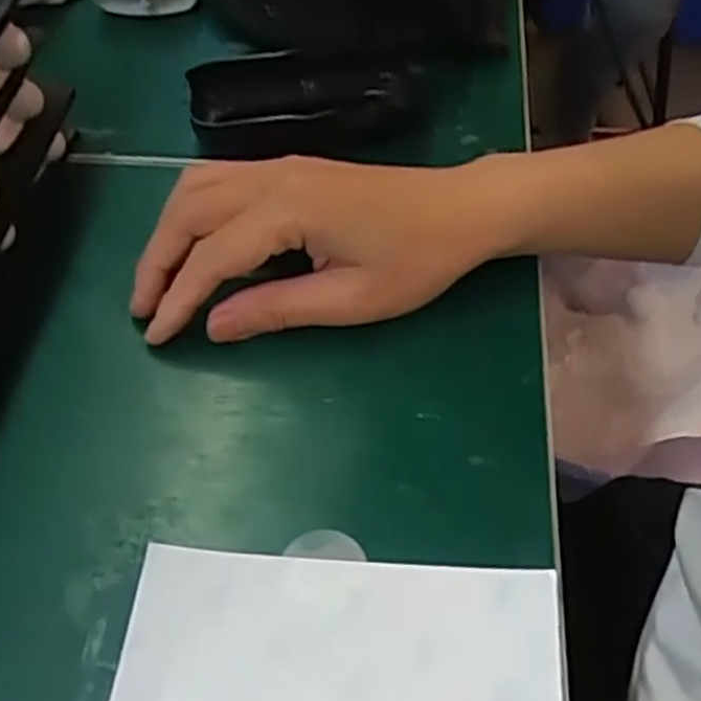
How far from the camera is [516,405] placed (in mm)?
319

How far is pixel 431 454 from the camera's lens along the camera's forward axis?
30.4 centimetres

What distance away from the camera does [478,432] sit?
0.31 metres

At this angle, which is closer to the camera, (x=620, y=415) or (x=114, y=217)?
(x=114, y=217)

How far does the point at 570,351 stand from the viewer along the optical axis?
1109mm

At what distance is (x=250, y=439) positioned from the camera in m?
0.31

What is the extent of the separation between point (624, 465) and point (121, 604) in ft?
2.80

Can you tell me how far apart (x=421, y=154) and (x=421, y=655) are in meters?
0.24

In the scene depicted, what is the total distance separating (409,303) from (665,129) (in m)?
0.14

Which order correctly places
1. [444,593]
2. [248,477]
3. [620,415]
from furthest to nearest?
1. [620,415]
2. [248,477]
3. [444,593]

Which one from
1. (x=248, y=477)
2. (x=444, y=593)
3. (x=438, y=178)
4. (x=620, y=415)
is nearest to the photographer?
(x=444, y=593)

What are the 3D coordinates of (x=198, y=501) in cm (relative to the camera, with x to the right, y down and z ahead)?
(-5.4, 5.3, 29.8)

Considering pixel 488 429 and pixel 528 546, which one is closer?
pixel 528 546

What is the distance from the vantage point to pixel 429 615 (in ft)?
0.89

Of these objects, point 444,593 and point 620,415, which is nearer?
point 444,593

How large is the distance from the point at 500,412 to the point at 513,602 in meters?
0.07

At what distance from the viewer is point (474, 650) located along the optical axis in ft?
0.86

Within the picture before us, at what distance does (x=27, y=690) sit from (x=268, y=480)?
0.10 meters

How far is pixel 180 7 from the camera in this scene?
1.651 feet

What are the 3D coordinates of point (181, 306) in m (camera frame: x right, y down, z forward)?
(-0.065, -0.017, 0.327)

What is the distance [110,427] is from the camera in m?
0.32

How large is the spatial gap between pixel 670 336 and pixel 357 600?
3.195 ft

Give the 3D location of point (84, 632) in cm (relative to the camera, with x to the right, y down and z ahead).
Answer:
(-8.5, 9.0, 27.1)
